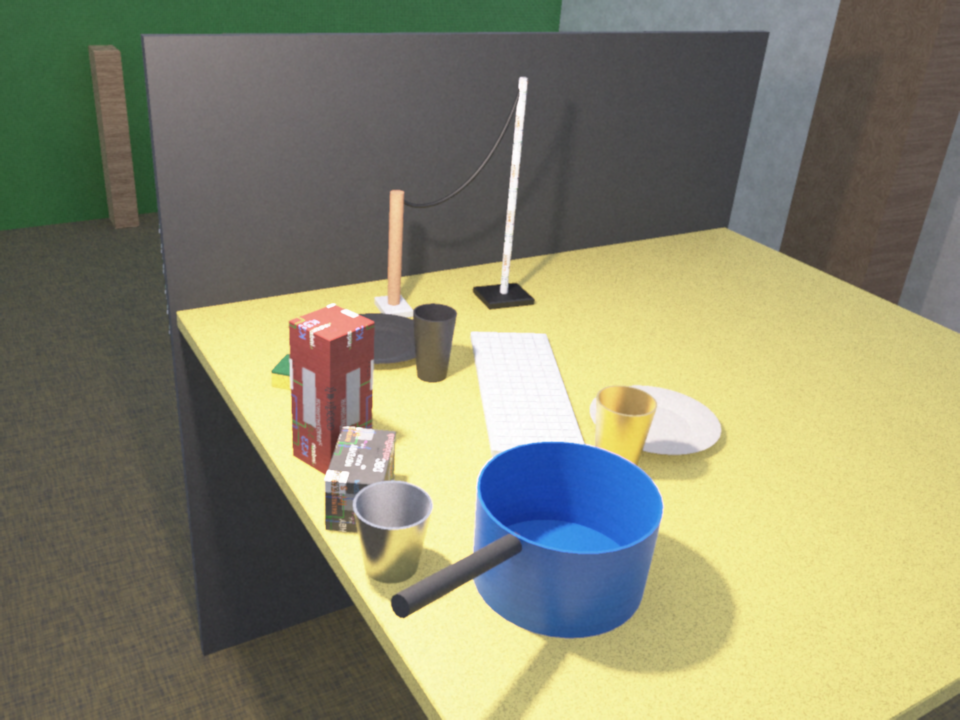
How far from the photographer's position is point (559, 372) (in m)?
1.44

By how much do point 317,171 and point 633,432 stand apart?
2.493ft

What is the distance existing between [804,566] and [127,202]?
12.180ft

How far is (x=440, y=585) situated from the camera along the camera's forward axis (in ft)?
2.57

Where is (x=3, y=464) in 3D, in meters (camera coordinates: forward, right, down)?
(2.443, -1.308, 0.287)

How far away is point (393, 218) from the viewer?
1.50 meters

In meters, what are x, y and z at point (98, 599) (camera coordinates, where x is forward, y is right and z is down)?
(2.024, -0.868, 0.545)

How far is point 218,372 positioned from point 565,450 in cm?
59.4

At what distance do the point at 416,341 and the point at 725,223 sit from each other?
1.10 meters

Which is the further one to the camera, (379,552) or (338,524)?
(338,524)

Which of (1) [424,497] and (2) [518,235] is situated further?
(2) [518,235]

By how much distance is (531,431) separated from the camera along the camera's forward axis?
4.068ft

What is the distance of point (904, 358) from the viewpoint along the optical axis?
157.9cm

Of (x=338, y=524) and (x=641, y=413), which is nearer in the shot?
(x=338, y=524)

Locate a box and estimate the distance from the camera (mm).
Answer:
(329, 380), 1069 mm

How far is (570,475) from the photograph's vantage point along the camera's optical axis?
105.8 cm

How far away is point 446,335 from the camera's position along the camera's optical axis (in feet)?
4.38

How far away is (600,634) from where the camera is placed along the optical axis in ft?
3.05
